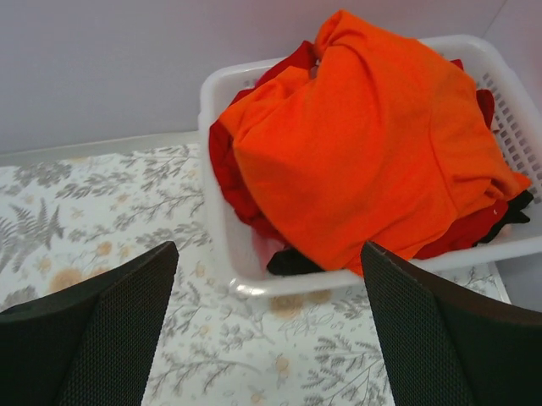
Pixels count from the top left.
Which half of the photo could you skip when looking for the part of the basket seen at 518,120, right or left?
left

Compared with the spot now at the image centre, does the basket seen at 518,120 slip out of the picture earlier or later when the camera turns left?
earlier

